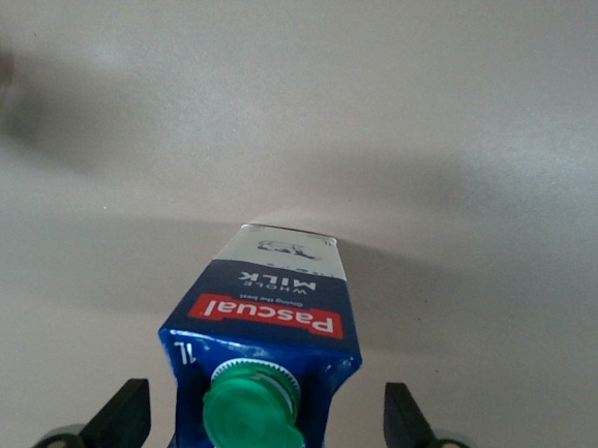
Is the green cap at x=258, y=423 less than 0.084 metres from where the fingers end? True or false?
true
